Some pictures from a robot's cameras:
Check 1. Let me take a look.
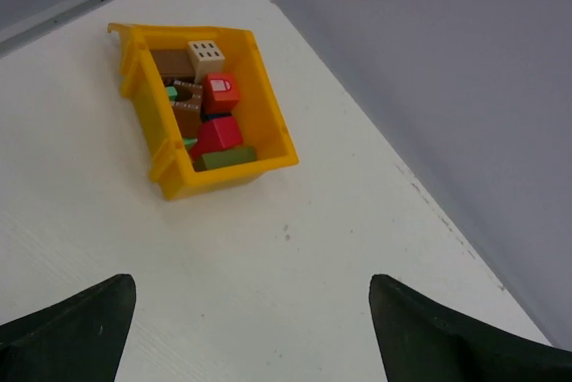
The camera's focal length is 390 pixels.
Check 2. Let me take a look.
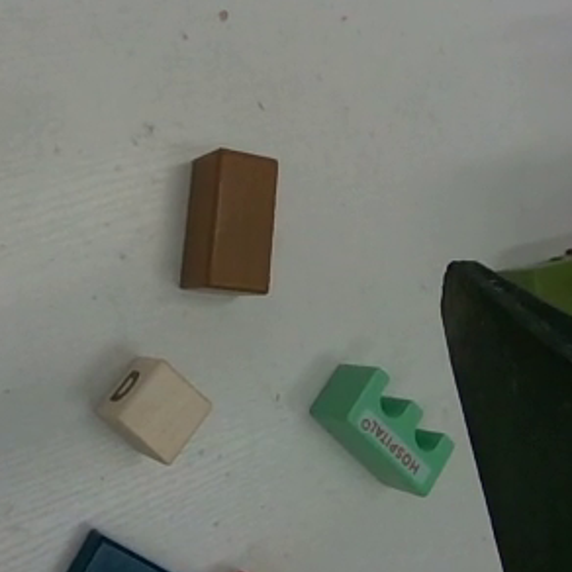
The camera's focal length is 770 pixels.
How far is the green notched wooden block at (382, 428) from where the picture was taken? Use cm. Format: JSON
{"estimate_cm": 34.6}
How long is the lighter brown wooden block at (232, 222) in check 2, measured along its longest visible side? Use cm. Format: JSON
{"estimate_cm": 6.0}
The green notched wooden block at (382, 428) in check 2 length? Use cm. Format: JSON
{"estimate_cm": 6.7}
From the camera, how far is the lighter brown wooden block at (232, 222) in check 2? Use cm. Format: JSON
{"estimate_cm": 32.9}
